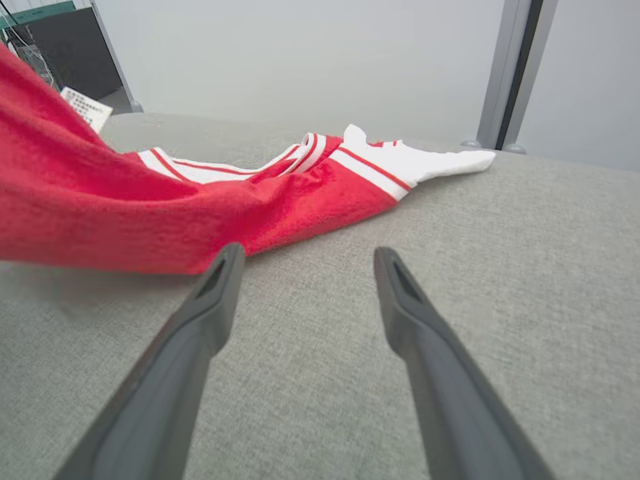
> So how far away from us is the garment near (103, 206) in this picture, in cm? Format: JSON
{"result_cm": 14.9}
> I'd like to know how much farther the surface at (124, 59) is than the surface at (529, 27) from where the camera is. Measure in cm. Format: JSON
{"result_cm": 42.5}
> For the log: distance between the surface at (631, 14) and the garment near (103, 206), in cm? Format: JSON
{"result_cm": 63.3}
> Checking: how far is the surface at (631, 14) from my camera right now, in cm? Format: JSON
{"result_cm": 41.0}
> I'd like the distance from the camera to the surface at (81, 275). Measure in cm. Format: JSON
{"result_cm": 21.1}
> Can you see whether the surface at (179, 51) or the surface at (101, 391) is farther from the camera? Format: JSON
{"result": "surface at (179, 51)"}
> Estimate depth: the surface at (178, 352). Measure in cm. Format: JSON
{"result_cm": 6.7}
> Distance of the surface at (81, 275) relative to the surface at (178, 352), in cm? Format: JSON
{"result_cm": 19.3}
